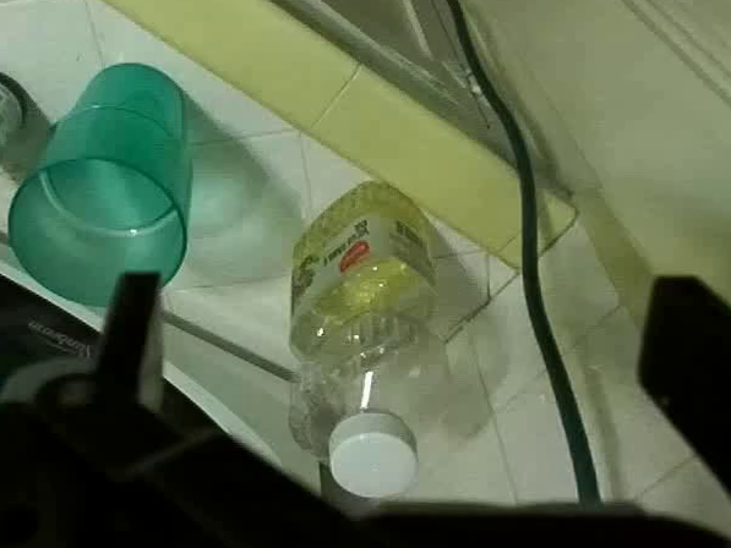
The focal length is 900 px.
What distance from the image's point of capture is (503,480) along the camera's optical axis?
553 millimetres

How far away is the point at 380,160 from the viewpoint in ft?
1.841

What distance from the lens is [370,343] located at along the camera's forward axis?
0.463 metres

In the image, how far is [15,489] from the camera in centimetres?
10.9

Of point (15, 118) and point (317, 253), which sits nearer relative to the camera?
point (15, 118)

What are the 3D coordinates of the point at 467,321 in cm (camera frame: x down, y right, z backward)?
(3.2, 6.8, -64.3)

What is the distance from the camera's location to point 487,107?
24.86 inches

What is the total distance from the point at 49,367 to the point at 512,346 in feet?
0.947

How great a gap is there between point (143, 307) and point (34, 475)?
3.6 centimetres

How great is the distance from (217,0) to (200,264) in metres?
0.184

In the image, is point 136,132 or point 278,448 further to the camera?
point 278,448

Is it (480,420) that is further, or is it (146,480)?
(480,420)

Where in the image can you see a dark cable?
[528, 170]

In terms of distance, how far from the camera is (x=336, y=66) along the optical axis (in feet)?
1.713

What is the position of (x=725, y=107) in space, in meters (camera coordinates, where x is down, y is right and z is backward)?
(-0.094, 0.197, -0.531)

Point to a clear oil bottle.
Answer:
[364, 307]

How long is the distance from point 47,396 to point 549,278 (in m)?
0.508

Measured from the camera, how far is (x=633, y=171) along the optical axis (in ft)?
1.885

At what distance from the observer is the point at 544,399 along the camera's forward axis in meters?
0.547
